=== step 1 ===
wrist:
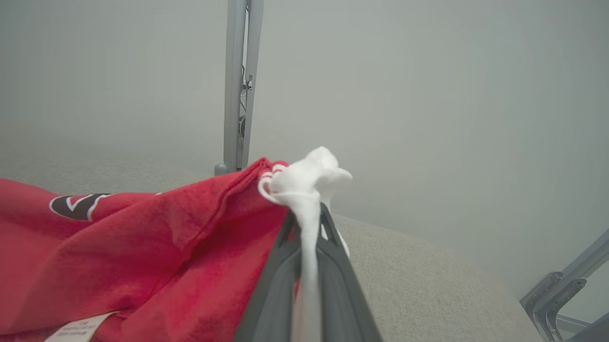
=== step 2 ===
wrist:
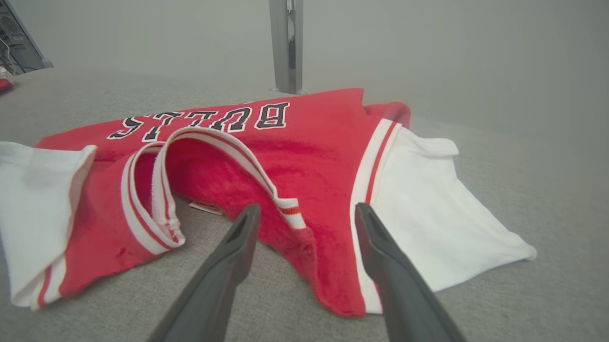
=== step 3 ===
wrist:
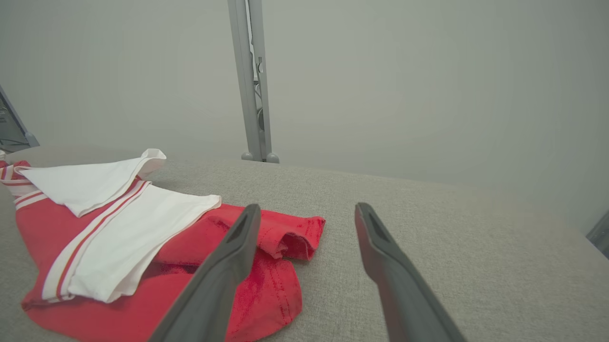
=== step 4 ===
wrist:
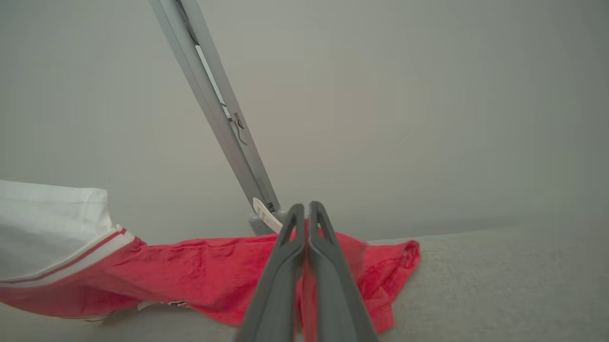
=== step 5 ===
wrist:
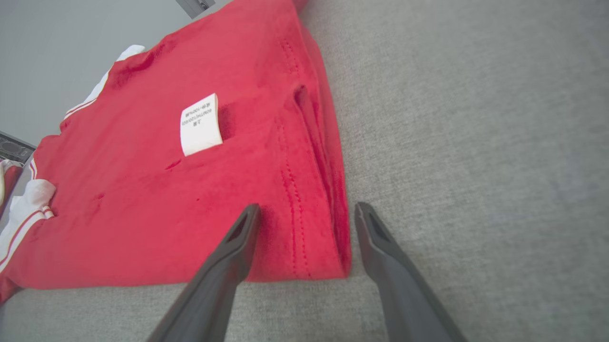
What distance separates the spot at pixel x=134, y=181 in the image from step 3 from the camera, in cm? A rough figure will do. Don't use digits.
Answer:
twenty-eight centimetres
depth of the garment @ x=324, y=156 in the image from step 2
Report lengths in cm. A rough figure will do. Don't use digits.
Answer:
seventeen centimetres
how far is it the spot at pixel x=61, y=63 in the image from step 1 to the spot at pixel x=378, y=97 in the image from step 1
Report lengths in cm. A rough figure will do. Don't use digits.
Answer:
eighty-eight centimetres
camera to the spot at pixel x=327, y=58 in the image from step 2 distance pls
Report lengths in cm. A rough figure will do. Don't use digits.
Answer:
fifty-three centimetres
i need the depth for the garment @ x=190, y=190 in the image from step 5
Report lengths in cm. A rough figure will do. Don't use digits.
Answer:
thirteen centimetres
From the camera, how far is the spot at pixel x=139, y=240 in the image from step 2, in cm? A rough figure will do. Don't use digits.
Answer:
thirteen centimetres
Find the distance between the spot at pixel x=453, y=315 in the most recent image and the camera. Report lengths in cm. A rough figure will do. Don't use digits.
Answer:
seven centimetres
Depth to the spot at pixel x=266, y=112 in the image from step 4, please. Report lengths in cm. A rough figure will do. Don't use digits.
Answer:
forty-six centimetres
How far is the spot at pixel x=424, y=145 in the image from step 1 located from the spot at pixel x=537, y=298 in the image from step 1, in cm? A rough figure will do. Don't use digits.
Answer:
fifty-one centimetres
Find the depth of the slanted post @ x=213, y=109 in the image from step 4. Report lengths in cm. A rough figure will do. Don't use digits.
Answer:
forty-six centimetres
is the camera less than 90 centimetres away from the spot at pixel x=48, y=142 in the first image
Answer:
yes
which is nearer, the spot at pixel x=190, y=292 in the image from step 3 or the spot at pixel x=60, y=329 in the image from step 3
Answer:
the spot at pixel x=190, y=292 in the image from step 3
